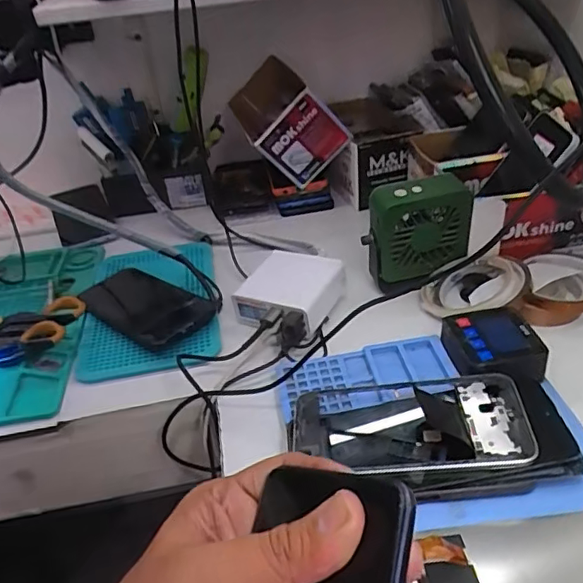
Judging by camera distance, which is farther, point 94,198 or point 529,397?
point 94,198

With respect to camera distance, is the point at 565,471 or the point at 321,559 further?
the point at 565,471

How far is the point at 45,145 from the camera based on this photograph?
0.768 meters

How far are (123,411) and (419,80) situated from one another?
2.096ft

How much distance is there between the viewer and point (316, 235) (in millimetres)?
747

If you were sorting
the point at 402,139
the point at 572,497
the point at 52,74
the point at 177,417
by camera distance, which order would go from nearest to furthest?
the point at 572,497, the point at 177,417, the point at 52,74, the point at 402,139

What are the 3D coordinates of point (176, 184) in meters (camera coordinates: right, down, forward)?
(-0.168, -0.155, 0.798)

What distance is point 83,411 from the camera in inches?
19.05

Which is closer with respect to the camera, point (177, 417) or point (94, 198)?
point (177, 417)

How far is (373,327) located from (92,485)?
31.7cm

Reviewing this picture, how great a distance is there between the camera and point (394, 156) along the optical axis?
0.732m

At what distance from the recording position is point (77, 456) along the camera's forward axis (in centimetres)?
50.4

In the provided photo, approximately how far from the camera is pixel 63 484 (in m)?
0.522

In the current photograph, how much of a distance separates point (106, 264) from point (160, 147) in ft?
0.706

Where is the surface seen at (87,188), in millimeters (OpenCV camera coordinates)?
(-308, -157, 831)

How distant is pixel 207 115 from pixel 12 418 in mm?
621

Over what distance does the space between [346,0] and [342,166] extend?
0.208 meters

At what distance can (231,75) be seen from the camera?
0.843m

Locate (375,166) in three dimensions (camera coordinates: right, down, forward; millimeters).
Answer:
(113, -167, 733)

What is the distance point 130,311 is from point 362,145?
1.382 ft

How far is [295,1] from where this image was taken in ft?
2.152

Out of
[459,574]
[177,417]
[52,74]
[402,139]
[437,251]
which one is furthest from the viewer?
[402,139]

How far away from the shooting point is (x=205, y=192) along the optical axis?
806mm
